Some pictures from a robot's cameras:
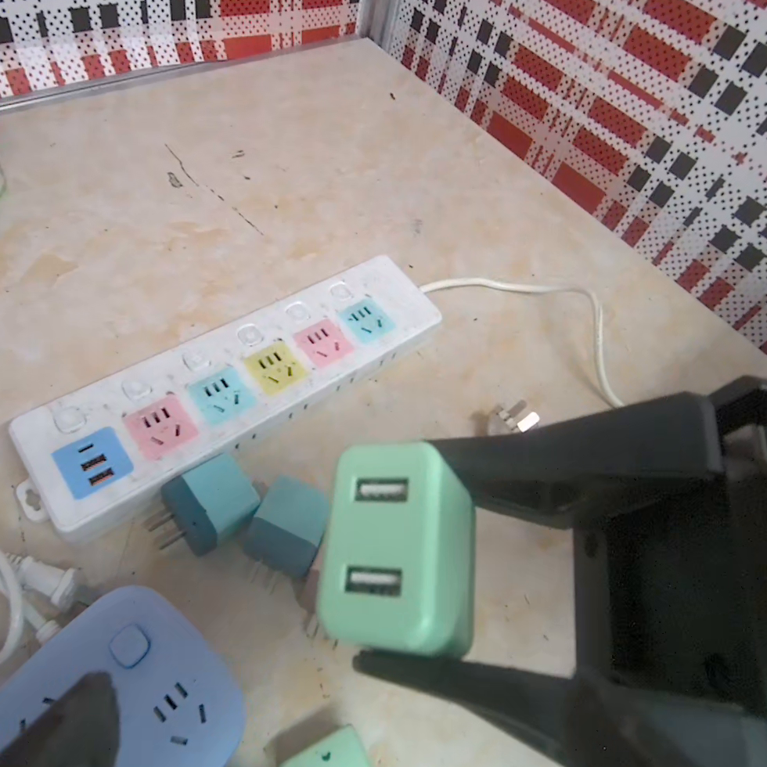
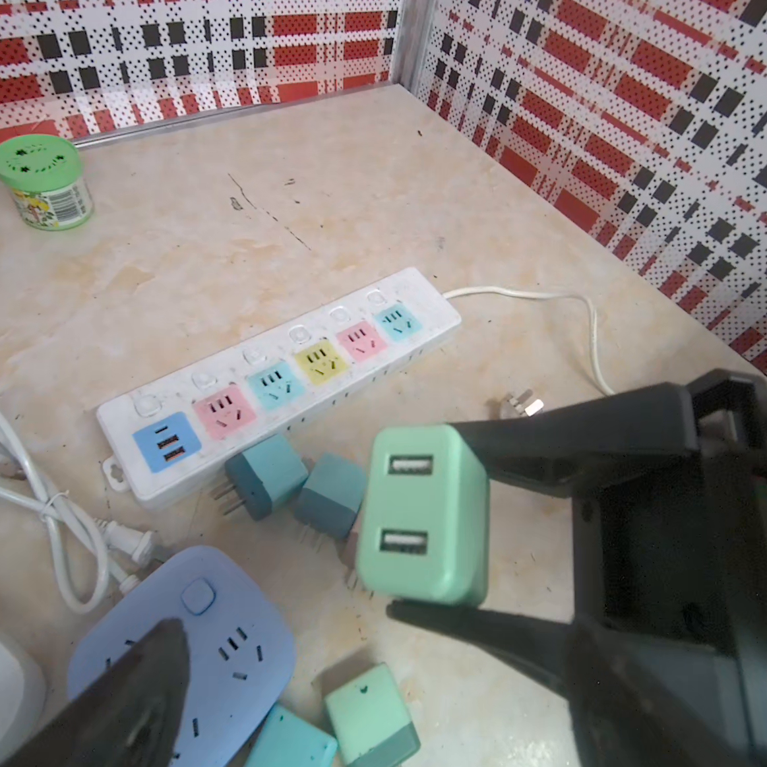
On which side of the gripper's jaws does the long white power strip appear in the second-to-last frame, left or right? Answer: Left
